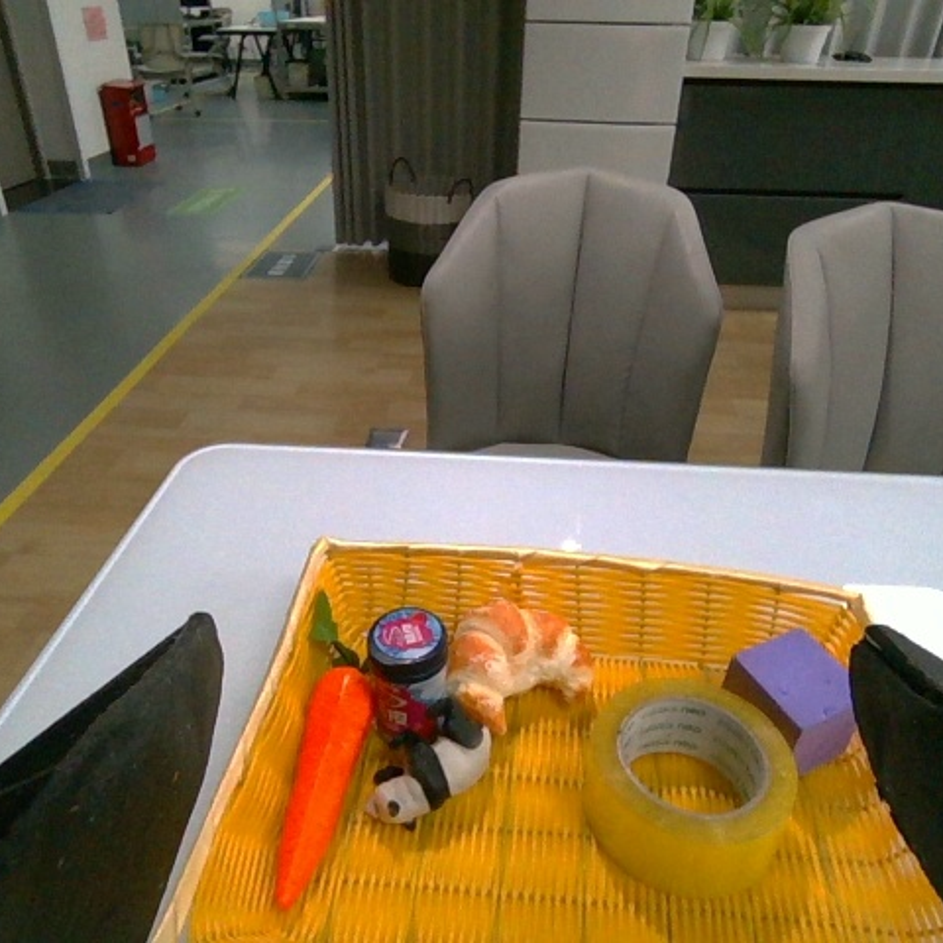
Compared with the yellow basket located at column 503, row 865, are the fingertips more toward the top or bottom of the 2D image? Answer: The fingertips are nearer the top of the 2D image than the yellow basket located at column 503, row 865.
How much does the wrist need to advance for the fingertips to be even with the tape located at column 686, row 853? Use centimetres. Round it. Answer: About 16cm.
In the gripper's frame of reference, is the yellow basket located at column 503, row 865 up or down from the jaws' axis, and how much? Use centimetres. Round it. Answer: Shift 32cm down.
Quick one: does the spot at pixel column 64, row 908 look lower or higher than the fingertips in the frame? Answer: The spot at pixel column 64, row 908 is lower in the frame.
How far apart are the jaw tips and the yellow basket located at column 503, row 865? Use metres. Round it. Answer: Estimated at 0.37m.
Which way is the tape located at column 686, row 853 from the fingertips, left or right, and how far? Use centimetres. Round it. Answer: Maybe 11cm right.
